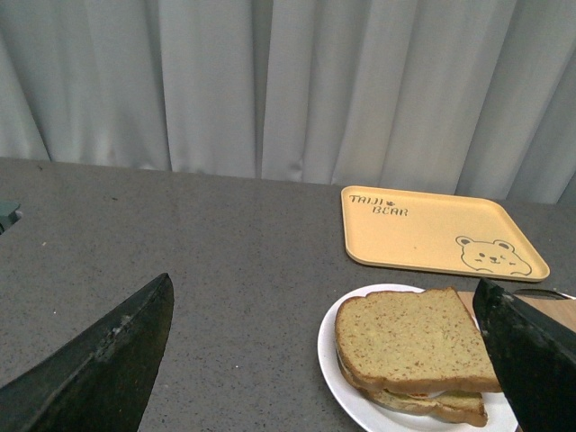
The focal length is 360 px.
> Along the approach direction, how far is the plate located at (376, 418) past the fingertips (m)?
About 0.110 metres, forward only.
> Find the gripper displacement, left-right and up-down in the camera view, that aligns it with the plate located at (376, 418). Measure in m.
Move the gripper 0.070 metres right and 0.248 metres down.
